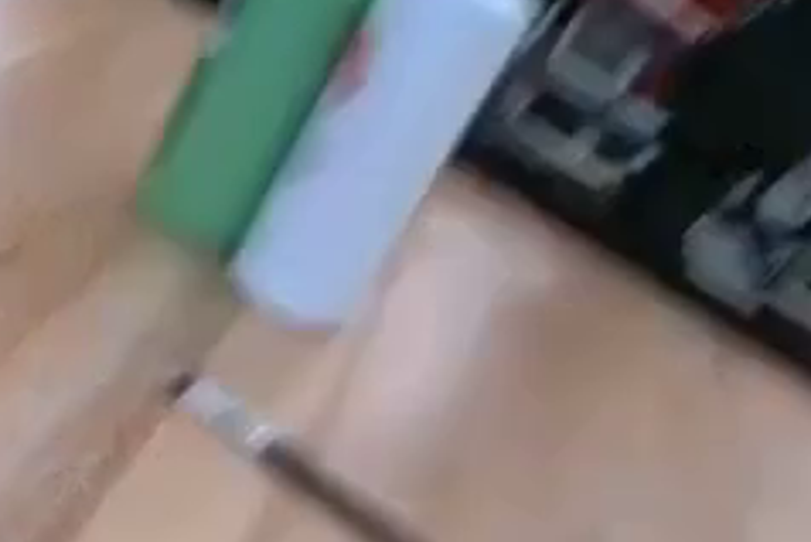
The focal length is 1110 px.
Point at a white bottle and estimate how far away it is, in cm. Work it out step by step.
Pixel: (451, 11)
Edges: (345, 64), (462, 134)
Size in the image = √((462 − 345)² + (134 − 64)²) = 136 px
Physical size ≈ 4.5 cm
Distance = focal length × physical size / size in the image = 1110 × 4.5 / 136 = 36.7 cm
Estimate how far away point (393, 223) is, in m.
0.390
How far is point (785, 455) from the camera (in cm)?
56.4
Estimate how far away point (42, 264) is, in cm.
35.9
